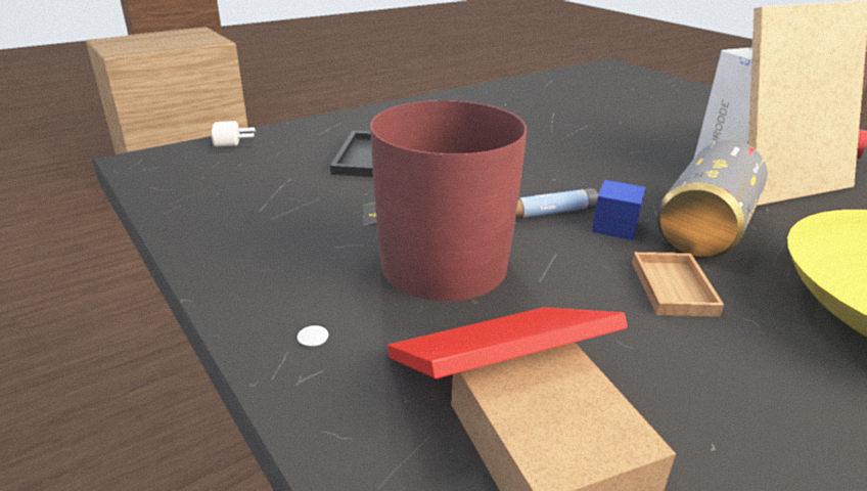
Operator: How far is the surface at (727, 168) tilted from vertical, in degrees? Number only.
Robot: 81
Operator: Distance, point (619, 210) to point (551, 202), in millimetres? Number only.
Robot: 62
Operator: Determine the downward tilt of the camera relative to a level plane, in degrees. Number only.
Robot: 31
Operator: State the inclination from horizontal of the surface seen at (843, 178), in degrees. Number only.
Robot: 73
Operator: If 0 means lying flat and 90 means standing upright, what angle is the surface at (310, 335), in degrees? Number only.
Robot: 0
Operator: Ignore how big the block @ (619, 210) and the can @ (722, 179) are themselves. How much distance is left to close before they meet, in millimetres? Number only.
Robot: 14
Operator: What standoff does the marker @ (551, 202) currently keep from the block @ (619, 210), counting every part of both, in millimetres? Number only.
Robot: 7
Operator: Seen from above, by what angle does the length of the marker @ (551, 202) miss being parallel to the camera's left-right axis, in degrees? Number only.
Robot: 18
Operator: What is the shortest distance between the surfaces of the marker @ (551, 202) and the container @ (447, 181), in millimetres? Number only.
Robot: 24
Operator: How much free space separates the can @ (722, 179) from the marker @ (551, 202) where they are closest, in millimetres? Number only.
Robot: 62
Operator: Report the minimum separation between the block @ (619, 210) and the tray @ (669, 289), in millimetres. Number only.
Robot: 37
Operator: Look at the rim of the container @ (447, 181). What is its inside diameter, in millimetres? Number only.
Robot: 107
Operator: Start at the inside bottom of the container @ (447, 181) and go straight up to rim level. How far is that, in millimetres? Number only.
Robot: 113
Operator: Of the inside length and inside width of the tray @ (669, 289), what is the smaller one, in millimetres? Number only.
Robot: 41
